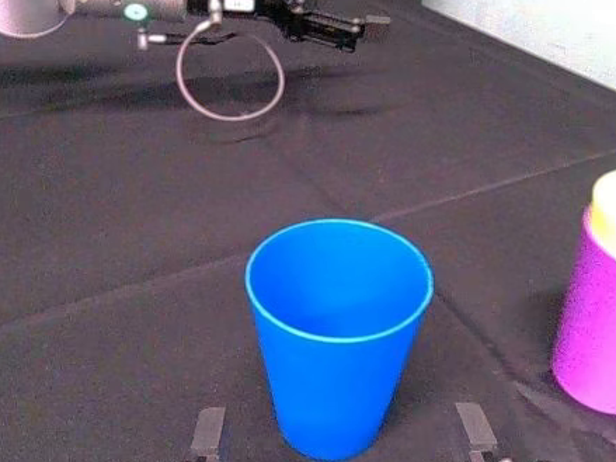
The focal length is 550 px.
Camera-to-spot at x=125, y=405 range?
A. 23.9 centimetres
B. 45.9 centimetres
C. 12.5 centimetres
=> A. 23.9 centimetres
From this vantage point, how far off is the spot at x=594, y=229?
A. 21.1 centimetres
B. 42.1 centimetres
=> A. 21.1 centimetres
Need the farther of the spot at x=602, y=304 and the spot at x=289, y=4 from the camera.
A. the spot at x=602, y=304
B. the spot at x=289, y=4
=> B. the spot at x=289, y=4
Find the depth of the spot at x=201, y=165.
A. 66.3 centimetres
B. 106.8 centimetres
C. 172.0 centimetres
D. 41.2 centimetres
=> D. 41.2 centimetres
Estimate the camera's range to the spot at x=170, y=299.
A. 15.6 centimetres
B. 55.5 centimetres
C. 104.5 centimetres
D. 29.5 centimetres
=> D. 29.5 centimetres
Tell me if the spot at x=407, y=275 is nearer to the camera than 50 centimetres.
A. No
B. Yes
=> B. Yes
